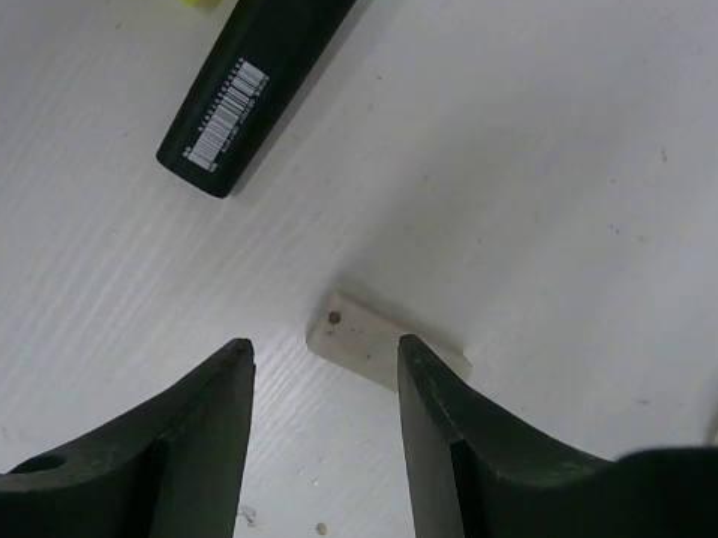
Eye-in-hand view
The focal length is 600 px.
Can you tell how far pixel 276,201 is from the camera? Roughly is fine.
7 inches
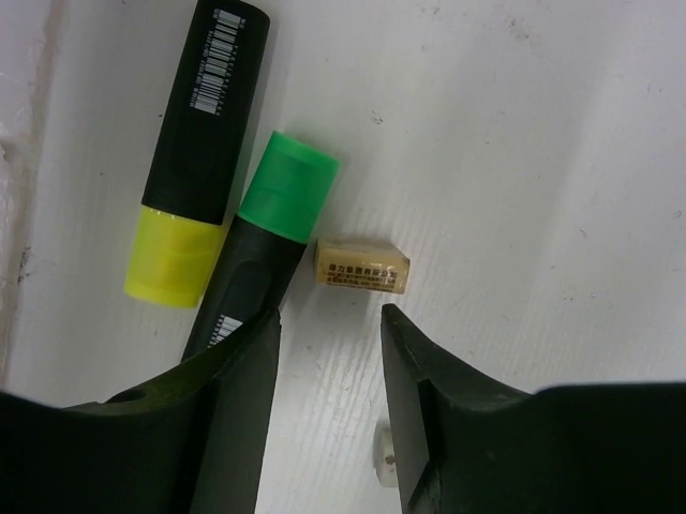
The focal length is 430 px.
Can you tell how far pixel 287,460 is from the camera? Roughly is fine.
7 inches
